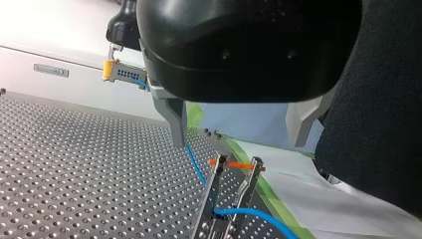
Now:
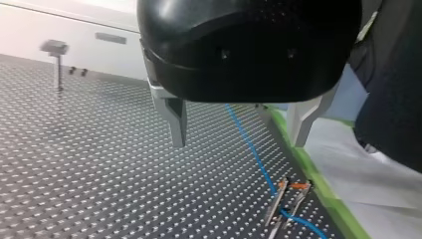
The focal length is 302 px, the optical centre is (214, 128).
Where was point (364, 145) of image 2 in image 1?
[327, 177]
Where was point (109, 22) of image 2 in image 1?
[51, 53]
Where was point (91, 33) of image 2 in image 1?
[28, 64]
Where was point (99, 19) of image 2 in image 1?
[38, 49]
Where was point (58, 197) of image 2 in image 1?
out of view
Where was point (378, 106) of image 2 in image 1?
[336, 133]
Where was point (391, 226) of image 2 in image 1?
out of view
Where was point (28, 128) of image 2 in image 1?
out of view
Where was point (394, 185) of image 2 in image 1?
[363, 214]
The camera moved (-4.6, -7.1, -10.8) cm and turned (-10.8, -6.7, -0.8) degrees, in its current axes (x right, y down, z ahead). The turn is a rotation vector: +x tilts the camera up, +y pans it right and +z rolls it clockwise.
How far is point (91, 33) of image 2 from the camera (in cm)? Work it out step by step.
In image 1: (28, 64)
Lens distortion: small
Without the rotation = (28, 64) rotated by (10.8, 6.7, 0.8) degrees = (66, 5)
Disparity in y = 5 − 33 = -28 px
Pixels from centre = 5 − 128 = -123 px
Depth = (focal length × move down − pixels from centre × move ahead) / disparity = (302 × (-7.1) − (-123) × (-10.8)) / (-28) = (-2144.2 − 1328.4) / (-28) = -3472.6 / (-28) = 124.0 cm
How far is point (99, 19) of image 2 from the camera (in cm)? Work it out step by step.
In image 1: (38, 49)
Lens distortion: small
Without the rotation = (38, 49) rotated by (10.8, 6.7, 0.8) degrees = (74, -11)
Disparity in y = -11 − 19 = -30 px
Pixels from centre = -11 − 128 = -139 px
Depth = (focal length × move down − pixels from centre × move ahead) / disparity = (302 × (-7.1) − (-139) × (-10.8)) / (-30) = (-2144.2 − 1501.2) / (-30) = -3645.4 / (-30) = 121.5 cm
